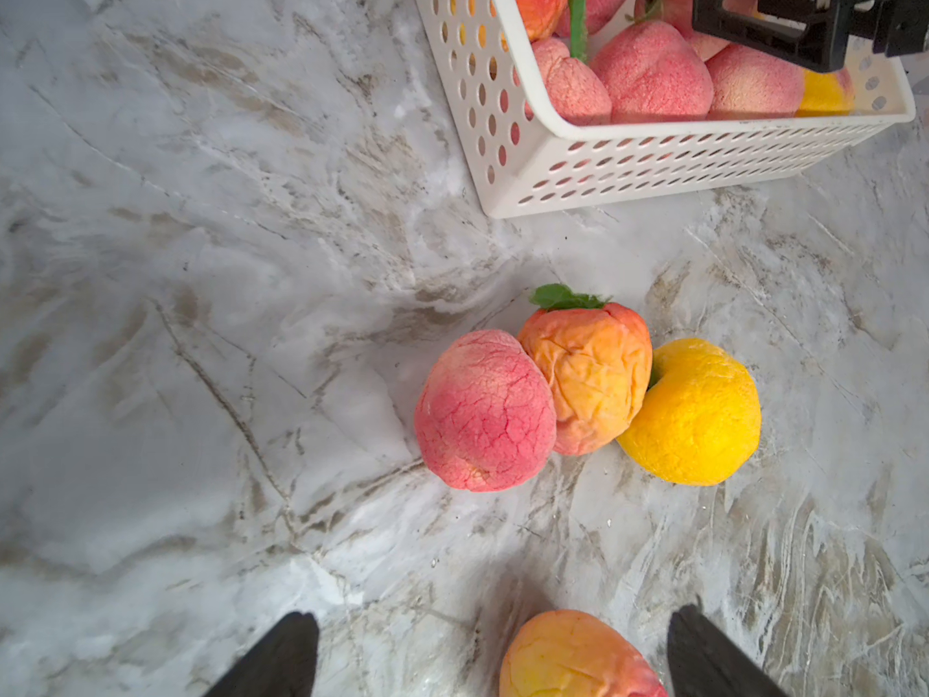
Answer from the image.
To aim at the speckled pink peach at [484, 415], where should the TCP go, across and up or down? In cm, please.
0.3 centimeters left, 0.5 centimeters up
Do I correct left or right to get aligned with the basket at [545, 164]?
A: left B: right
B: right
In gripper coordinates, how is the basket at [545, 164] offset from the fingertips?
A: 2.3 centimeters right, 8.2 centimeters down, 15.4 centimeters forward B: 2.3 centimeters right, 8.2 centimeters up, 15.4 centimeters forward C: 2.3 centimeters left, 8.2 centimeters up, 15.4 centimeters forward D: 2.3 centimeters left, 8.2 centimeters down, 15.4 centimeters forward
B: 2.3 centimeters right, 8.2 centimeters up, 15.4 centimeters forward
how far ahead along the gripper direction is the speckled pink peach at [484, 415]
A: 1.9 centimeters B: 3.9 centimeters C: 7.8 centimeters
C: 7.8 centimeters
